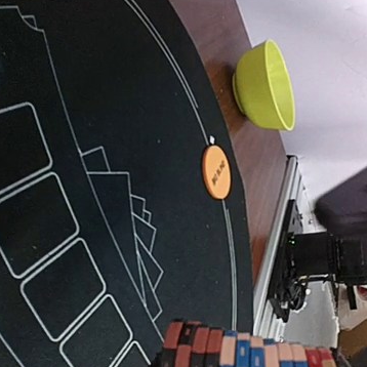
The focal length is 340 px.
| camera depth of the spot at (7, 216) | 14 centimeters |
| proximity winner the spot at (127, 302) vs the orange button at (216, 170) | the spot at (127, 302) |
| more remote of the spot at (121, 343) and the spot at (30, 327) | the spot at (121, 343) |
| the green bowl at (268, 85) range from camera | 34 centimeters |
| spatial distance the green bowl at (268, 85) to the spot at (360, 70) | 25 centimeters |
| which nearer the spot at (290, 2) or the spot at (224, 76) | the spot at (224, 76) |
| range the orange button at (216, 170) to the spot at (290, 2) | 34 centimeters |
